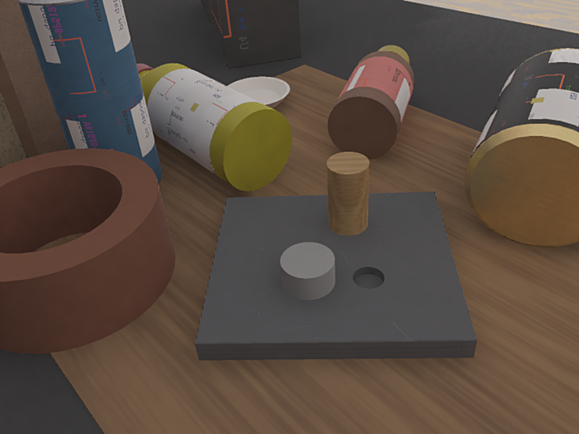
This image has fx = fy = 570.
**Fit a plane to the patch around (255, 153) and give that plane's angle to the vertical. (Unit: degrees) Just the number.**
0

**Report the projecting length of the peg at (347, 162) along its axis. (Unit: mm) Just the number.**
40

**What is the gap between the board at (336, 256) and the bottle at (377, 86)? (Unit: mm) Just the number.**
52

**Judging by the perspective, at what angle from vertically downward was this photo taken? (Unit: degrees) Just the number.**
53

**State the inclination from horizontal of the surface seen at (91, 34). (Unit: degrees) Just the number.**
90

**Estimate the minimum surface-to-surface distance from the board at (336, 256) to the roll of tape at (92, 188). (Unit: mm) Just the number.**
25

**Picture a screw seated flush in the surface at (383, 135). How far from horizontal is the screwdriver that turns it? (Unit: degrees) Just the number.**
0

